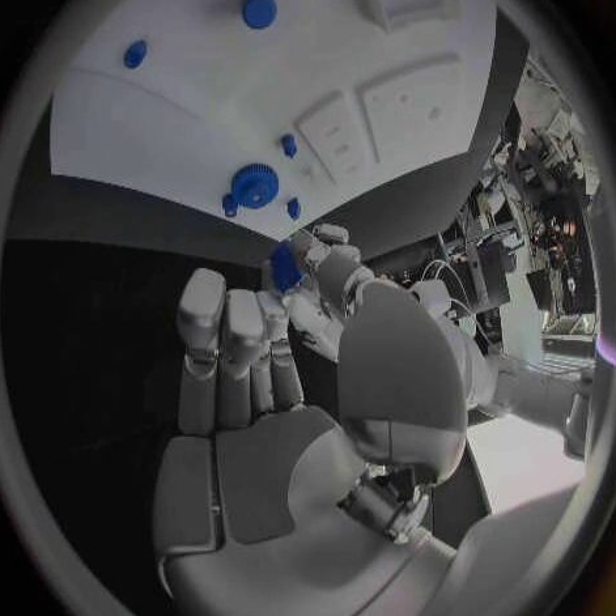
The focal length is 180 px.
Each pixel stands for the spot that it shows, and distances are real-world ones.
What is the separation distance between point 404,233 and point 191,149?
22.21 inches

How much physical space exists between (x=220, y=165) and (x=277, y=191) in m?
0.078

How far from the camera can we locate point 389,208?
0.339 m

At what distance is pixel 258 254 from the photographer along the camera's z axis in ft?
1.363

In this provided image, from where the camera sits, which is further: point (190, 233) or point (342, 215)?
point (342, 215)

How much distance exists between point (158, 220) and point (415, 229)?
24.70 inches

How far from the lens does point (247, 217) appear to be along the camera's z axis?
26.5 centimetres

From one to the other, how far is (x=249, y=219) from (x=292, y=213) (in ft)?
0.253

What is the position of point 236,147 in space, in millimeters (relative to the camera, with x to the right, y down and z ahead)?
(-74, -133, 143)

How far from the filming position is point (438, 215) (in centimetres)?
39.2

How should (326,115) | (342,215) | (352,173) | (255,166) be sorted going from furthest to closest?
(342,215)
(352,173)
(255,166)
(326,115)

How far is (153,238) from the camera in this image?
0.219m

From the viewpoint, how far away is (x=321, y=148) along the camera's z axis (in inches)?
6.52

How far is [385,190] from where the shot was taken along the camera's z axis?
0.273m

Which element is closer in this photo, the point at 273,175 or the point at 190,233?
the point at 273,175

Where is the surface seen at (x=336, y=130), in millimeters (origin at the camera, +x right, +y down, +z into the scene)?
(30, -147, 146)

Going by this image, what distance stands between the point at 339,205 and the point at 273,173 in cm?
14.7

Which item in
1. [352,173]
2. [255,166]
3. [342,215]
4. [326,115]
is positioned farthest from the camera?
[342,215]

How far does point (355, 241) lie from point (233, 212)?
36.7 centimetres

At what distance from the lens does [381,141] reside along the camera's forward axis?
16.8 cm

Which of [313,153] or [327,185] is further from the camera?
[327,185]

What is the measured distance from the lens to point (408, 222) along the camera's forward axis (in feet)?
1.382

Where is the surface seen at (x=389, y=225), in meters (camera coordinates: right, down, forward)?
(0.215, -0.174, 0.419)
